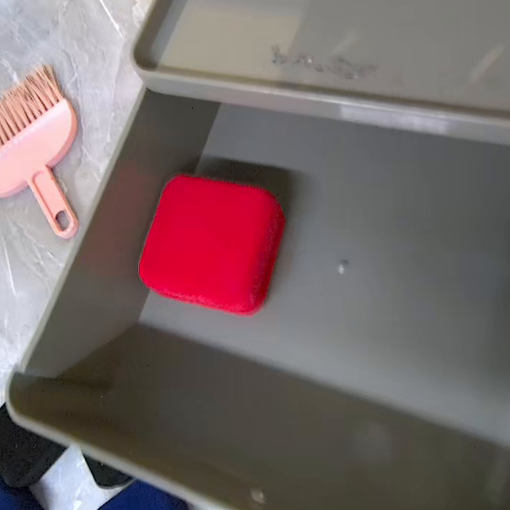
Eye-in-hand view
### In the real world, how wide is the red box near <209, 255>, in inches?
2.4 in

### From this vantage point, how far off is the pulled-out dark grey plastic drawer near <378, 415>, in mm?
206 mm

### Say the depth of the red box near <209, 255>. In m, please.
0.217 m

